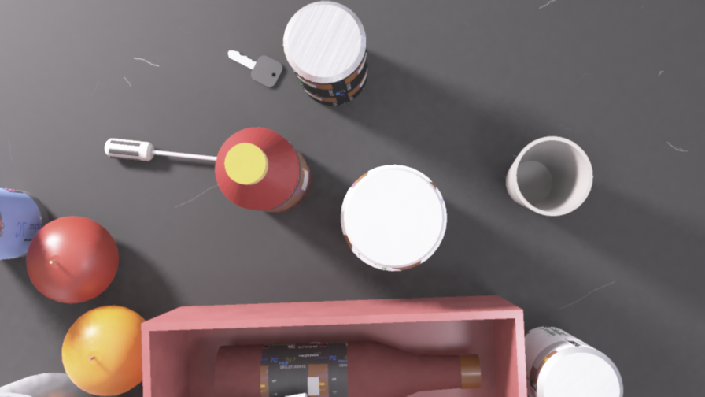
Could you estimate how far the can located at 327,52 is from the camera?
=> approximately 586 mm
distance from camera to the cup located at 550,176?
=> approximately 694 mm
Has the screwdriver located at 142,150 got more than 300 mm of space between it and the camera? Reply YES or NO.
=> YES
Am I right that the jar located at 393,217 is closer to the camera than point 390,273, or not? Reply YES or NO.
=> YES
